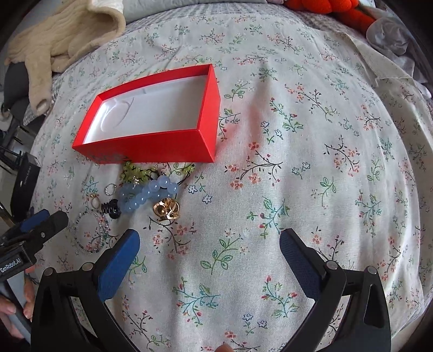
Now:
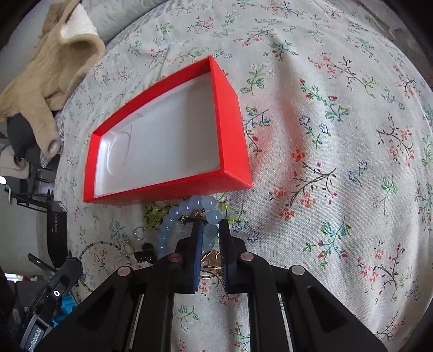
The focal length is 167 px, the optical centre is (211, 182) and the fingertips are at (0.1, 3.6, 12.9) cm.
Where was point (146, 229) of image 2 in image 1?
[117, 186]
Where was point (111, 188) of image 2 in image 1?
[101, 141]
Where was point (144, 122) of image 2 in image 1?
[144, 98]
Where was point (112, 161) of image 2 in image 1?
[106, 122]
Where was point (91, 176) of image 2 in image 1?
[85, 128]
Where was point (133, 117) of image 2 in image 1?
[137, 92]
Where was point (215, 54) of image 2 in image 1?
[214, 64]
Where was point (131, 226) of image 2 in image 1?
[105, 182]
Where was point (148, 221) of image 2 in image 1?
[125, 177]
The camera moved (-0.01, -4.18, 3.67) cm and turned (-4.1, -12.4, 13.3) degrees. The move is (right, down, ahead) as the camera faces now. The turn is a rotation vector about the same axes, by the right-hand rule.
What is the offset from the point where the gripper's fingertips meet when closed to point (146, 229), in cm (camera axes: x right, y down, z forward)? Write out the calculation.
Match in image 1: (117, 186)
Lens distortion: large, but it has little effect on this depth
Without the rotation = (117, 186) rotated by (4.1, 12.4, -13.3) degrees = (162, 190)
Parallax in y = 190 - 229 = -39 px
Pixels from centre = 190 - 182 = 8 px
Depth = (focal length * move down - pixels from centre * move ahead) / parallax = (167 * (-4.18) - 8 * 3.67) / (-39) = (-698.06 - 29.36) / (-39) = -727.42 / (-39) = 18.7 cm
Right of the camera: about -8.0 cm
Down from the camera: about 5.6 cm
Offset = (right, down, depth) - fingertips = (-8.0, 5.6, 18.7) - (0.1, 3.6, 12.9) = (-8.1, 2.0, 5.8) cm
Between the fingers? no
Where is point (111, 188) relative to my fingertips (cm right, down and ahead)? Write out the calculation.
Match in image 1: (101, 141)
Lens distortion: too large to triangulate
Depth by eye: about 16.0 cm
Right of the camera: about -11.0 cm
Down from the camera: about 0.6 cm
Offset = (right, down, depth) - fingertips = (-11.0, 0.6, 16.0) - (0.1, 3.6, 12.9) = (-11.1, -3.0, 3.1) cm
Between the fingers? no
